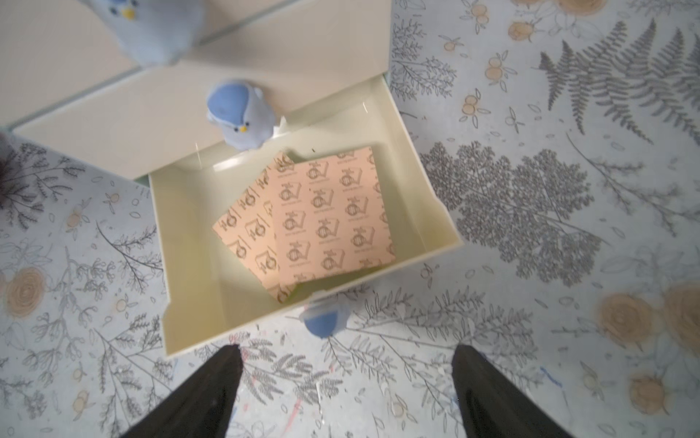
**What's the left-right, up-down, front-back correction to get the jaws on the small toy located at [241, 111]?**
left: 49 mm, up: 79 mm and forward: 57 mm

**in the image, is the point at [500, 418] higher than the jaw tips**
no

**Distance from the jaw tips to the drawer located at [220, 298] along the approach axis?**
approx. 79 mm

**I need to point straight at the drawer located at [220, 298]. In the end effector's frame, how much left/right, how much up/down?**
left: 98 mm and down: 47 mm

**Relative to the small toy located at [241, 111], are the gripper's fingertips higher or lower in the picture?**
lower

